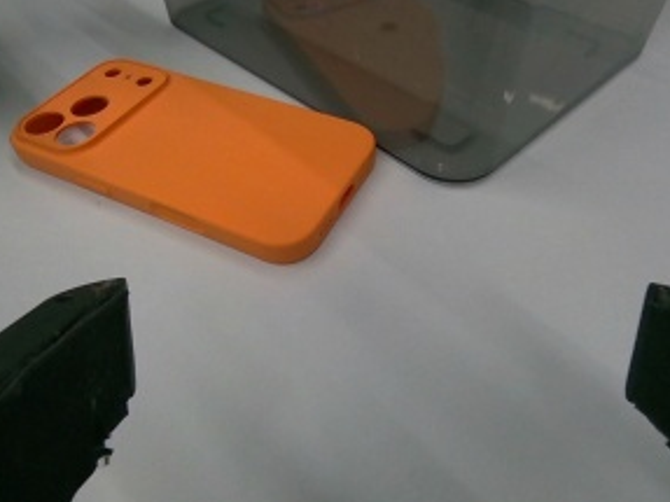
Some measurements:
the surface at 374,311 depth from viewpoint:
17 cm.
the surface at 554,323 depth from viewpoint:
16 cm.
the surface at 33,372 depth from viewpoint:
6 cm.
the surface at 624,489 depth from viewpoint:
13 cm.
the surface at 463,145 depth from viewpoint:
20 cm.
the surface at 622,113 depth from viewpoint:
23 cm.
